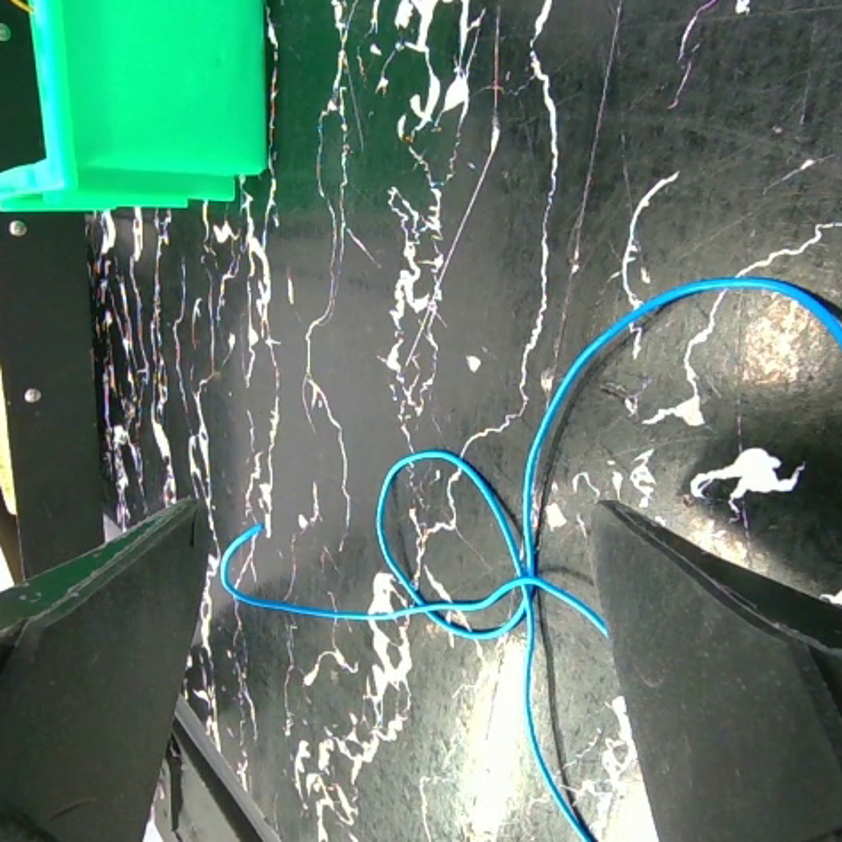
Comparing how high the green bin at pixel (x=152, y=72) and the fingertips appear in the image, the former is higher.
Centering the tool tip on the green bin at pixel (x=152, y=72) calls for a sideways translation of 8.2 centimeters left.
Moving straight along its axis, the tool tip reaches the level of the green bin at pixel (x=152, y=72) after 15.6 centimeters.
